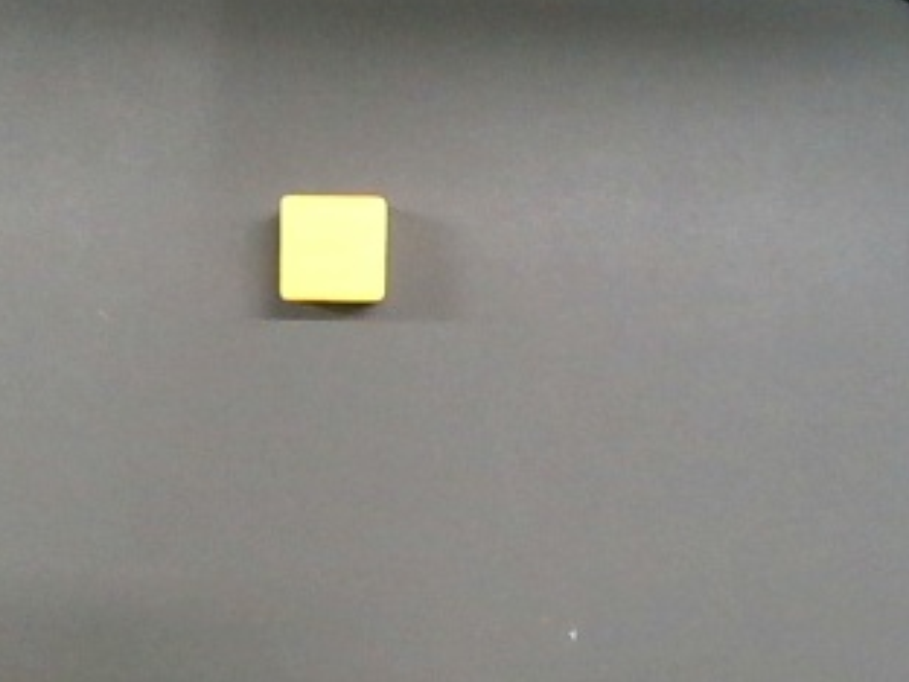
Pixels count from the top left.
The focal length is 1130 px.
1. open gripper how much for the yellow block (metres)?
approx. 0.050 metres
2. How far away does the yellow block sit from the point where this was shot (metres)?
approx. 0.544 metres
